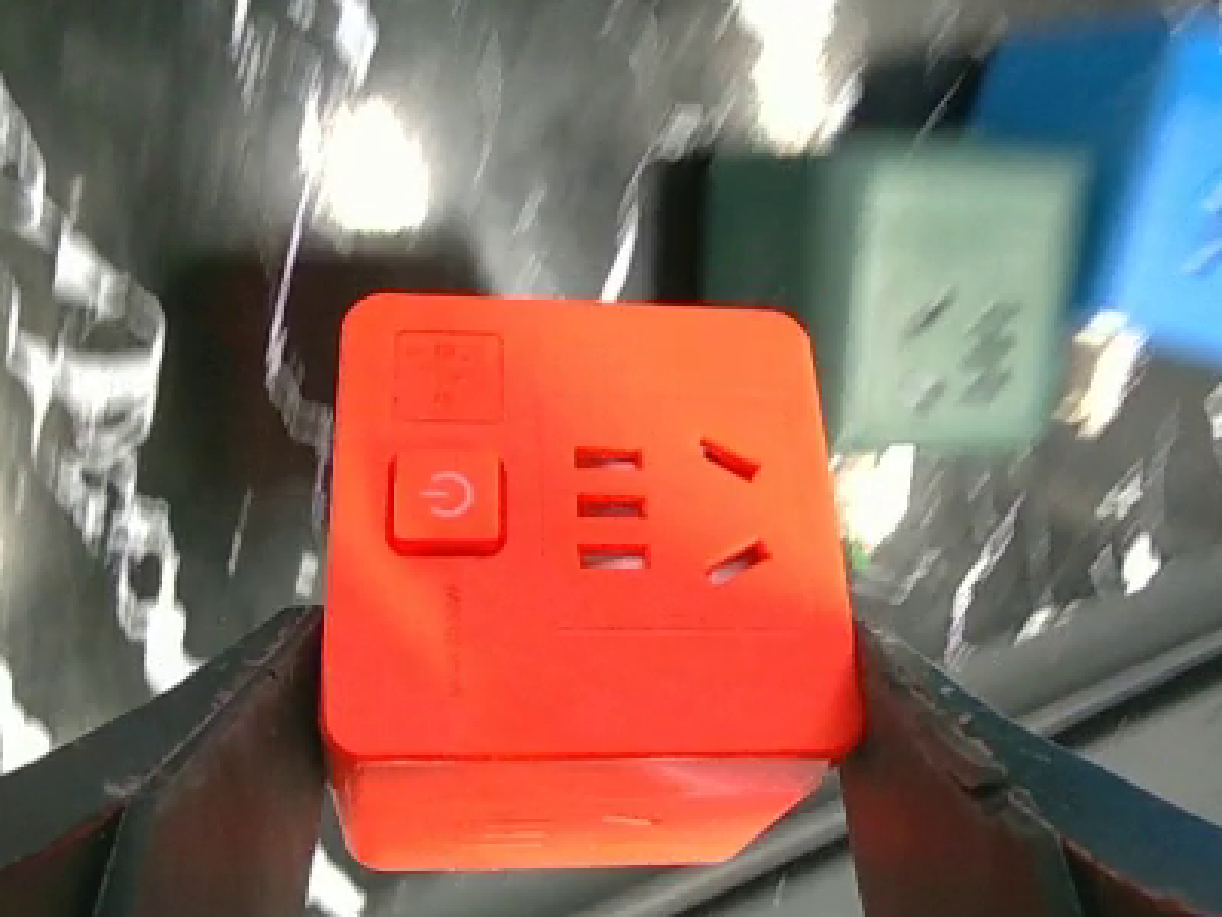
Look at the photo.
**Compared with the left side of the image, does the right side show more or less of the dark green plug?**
more

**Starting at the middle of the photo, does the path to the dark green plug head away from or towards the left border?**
away from

